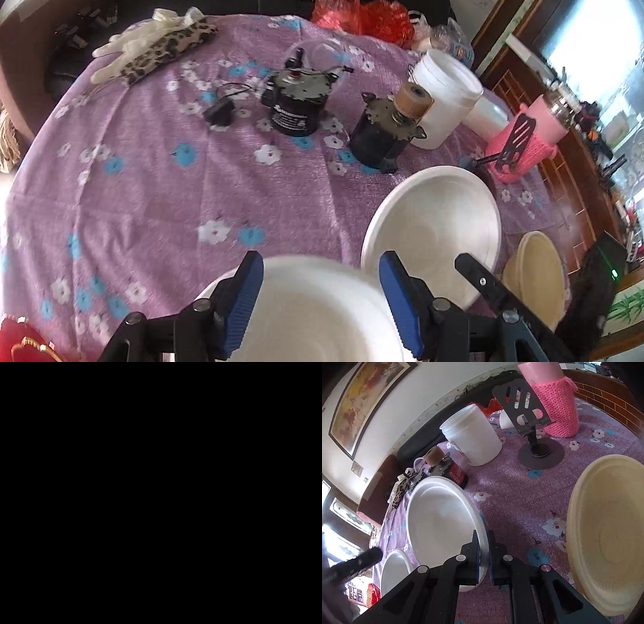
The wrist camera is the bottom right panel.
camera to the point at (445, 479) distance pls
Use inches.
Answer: 4.5
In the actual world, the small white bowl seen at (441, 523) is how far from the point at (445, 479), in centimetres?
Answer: 6.9
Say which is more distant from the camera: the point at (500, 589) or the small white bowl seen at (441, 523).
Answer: small white bowl seen at (441, 523)
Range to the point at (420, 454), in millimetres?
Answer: 1254
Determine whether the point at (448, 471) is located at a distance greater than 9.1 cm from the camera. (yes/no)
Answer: yes
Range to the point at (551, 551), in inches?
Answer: 3.9
